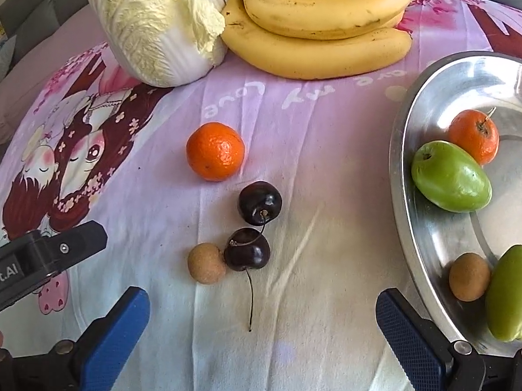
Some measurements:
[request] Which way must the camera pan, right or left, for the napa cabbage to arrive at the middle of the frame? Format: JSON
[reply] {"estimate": "left"}
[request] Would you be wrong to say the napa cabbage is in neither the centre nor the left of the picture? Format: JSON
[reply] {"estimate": "yes"}
